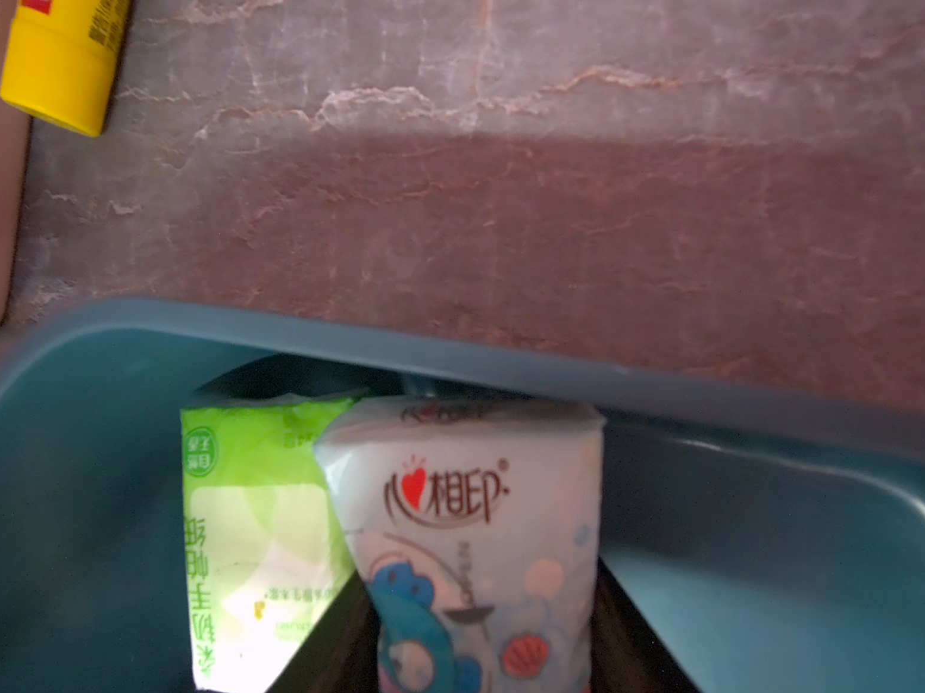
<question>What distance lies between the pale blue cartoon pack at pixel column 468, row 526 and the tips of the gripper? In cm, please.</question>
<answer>approximately 3.6 centimeters</answer>
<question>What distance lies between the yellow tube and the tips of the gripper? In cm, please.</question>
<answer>approximately 20.3 centimeters</answer>
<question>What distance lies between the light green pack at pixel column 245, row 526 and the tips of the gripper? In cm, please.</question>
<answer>approximately 6.1 centimeters</answer>
